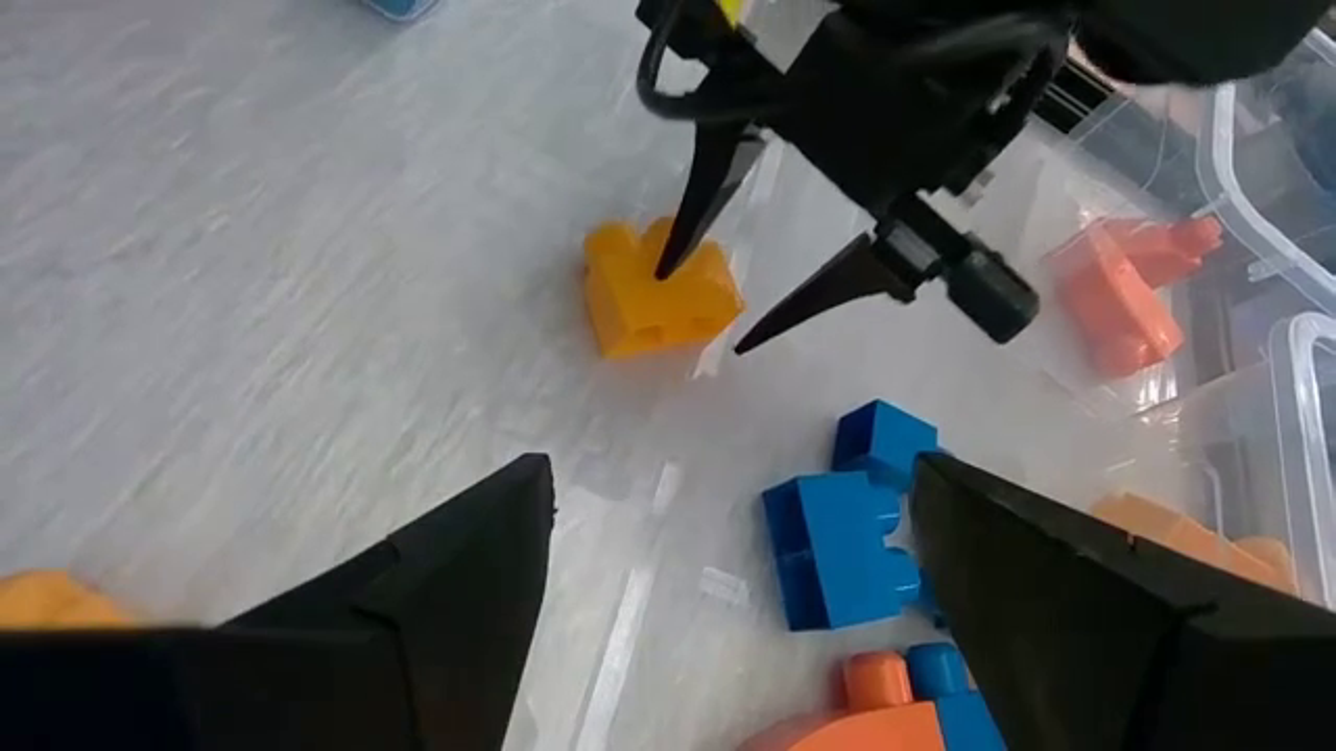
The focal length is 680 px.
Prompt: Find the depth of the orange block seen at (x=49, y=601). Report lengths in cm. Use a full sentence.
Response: The distance between the lens and the orange block seen at (x=49, y=601) is 19.2 cm.

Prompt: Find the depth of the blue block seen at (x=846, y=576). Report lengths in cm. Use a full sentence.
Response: The distance between the lens and the blue block seen at (x=846, y=576) is 28.5 cm.

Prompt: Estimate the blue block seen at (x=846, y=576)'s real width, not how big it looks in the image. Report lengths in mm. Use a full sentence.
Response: To grasp the blue block seen at (x=846, y=576), the gripper must open about 47 mm.

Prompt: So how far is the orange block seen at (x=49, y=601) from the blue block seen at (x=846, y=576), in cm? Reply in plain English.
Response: Straight-line distance, the orange block seen at (x=49, y=601) to the blue block seen at (x=846, y=576): 27.0 cm.

